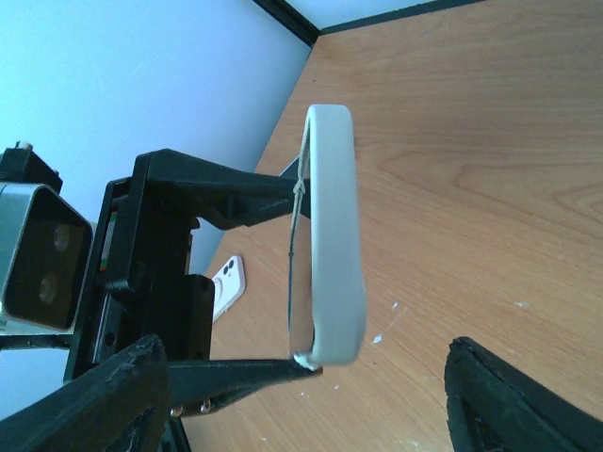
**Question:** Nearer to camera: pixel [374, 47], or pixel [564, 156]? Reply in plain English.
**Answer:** Of pixel [564, 156] and pixel [374, 47], the one nearer the lens is pixel [564, 156].

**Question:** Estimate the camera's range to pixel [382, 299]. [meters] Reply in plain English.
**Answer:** The depth of pixel [382, 299] is 0.377 m.

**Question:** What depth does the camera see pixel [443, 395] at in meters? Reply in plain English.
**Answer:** In this image, the depth of pixel [443, 395] is roughly 0.299 m.

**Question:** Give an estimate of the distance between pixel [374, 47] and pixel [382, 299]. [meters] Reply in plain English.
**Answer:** Measured in 3D, the distance from pixel [374, 47] to pixel [382, 299] is 0.375 m.

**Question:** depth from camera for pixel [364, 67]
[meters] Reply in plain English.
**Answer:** Along the camera's viewing axis, pixel [364, 67] is 0.541 m out.

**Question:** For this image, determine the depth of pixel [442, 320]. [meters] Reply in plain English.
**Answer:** The distance between the camera and pixel [442, 320] comes out to 0.322 m.

